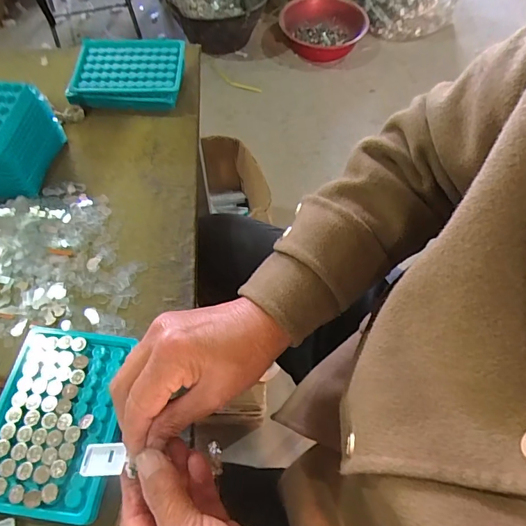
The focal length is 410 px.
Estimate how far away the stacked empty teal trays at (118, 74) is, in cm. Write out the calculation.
Edges: (72, 74), (183, 74)
Actual size ≈ 13.9 cm
Size in pixels = 183 − 72 = 111 px
Distance = focal length × actual size / size in pixels = 410 × 13.9 / 111 = 51.3 cm
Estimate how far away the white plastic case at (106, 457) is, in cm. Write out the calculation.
Edges: (81, 460), (127, 460)
Actual size ≈ 3.0 cm
Size in pixels = 127 − 81 = 46 px
Distance = focal length × actual size / size in pixels = 410 × 3.0 / 46 = 26.7 cm
